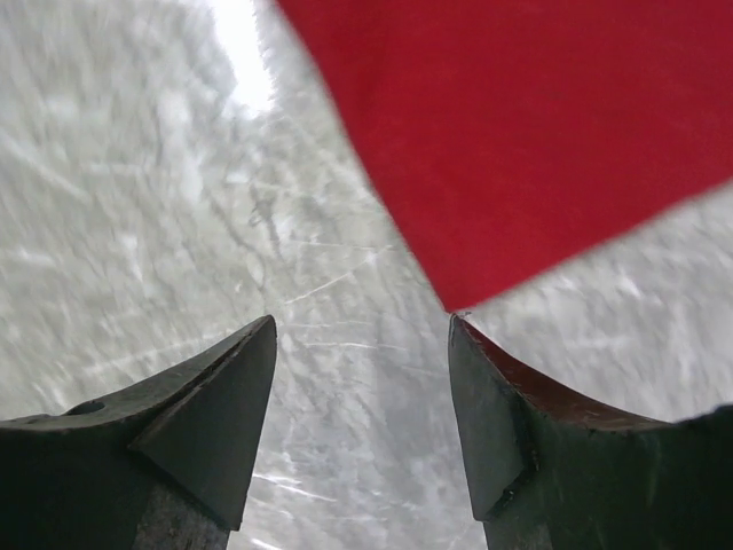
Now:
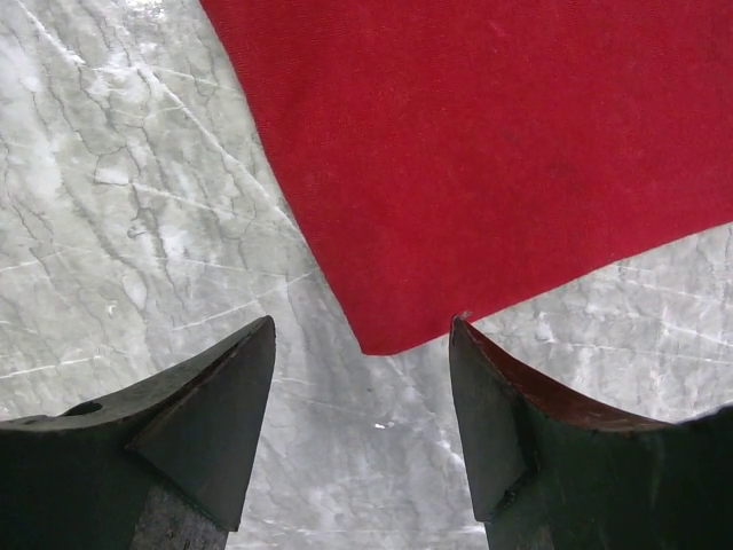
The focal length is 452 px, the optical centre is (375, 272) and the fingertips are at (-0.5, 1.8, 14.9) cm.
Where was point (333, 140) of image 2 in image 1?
[402, 119]
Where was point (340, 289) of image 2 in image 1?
[421, 252]
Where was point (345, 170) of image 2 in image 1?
[413, 143]
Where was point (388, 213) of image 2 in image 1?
[454, 177]
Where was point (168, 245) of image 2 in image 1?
[279, 230]
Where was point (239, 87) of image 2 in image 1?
[328, 94]
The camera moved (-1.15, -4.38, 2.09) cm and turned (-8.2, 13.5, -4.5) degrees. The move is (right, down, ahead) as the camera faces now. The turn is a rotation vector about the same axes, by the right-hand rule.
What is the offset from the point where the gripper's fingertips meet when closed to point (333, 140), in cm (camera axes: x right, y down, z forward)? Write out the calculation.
Match in image 1: (402, 119)
Lens distortion: small
With the camera's turn undone = (402, 119) rotated by (8.2, -13.5, 4.5) degrees = (309, 39)
Disparity in y = 39 - 140 = -101 px
Pixels from centre = 39 - 272 = -233 px
Depth = (focal length * move down - pixels from centre * move ahead) / disparity = (452 * (-4.38) - (-233) * 2.09) / (-101) = (-1979.76 - (-486.97)) / (-101) = -1492.79 / (-101) = 14.8 cm
Right of the camera = (x - centre x) * depth / focal length = (333 - 375) * 14.8 / 452 = -1.4 cm
Down from the camera = (y - centre y) * depth / focal length = (140 - 272) * 14.8 / 452 = -4.3 cm
From the fingertips = (right, down, depth) - fingertips = (-1.4, -4.3, 14.8) - (-0.5, 1.8, 14.9) = (-0.9, -6.1, -0.1) cm
Between the fingers? no
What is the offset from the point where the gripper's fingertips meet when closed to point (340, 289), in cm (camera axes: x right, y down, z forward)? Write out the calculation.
Match in image 1: (421, 252)
Lens distortion: small
With the camera's turn undone = (421, 252) rotated by (8.2, -13.5, 4.5) degrees = (318, 185)
Disparity in y = 185 - 289 = -104 px
Pixels from centre = 185 - 272 = -87 px
Depth = (focal length * move down - pixels from centre * move ahead) / disparity = (452 * (-4.38) - (-87) * 2.09) / (-104) = (-1979.76 - (-181.83)) / (-104) = -1797.93 / (-104) = 17.3 cm
Right of the camera = (x - centre x) * depth / focal length = (340 - 375) * 17.3 / 452 = -1.3 cm
Down from the camera = (y - centre y) * depth / focal length = (289 - 272) * 17.3 / 452 = 0.7 cm
From the fingertips = (right, down, depth) - fingertips = (-1.3, 0.7, 17.3) - (-0.5, 1.8, 14.9) = (-0.8, -1.1, 2.4) cm
Between the fingers? no
